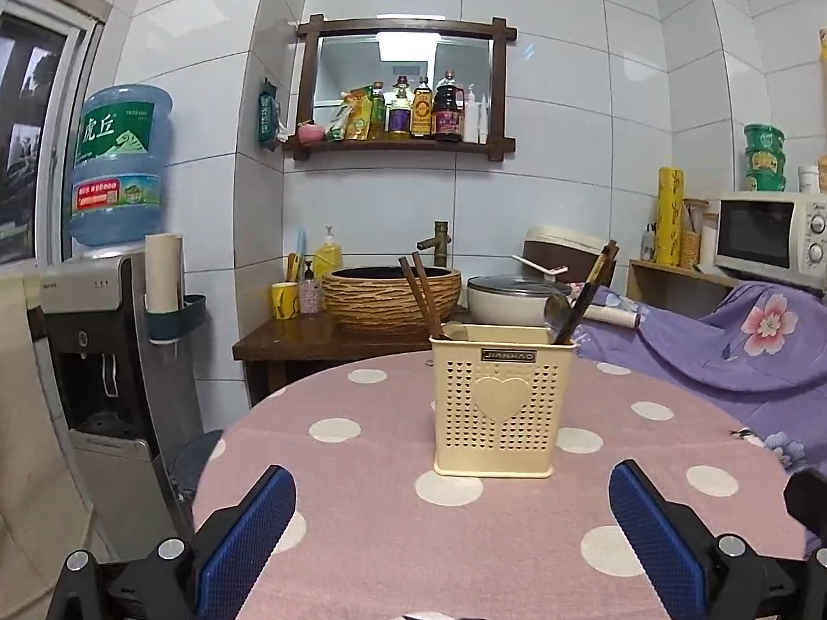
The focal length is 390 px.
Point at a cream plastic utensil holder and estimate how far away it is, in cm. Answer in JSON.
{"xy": [502, 382], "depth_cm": 38.7}
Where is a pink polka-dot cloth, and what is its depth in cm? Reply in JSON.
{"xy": [416, 605], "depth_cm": 25.3}
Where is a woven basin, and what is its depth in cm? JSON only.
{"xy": [370, 299], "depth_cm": 91.8}
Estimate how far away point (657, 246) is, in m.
1.278
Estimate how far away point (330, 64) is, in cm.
108.7
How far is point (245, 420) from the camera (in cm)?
51.6
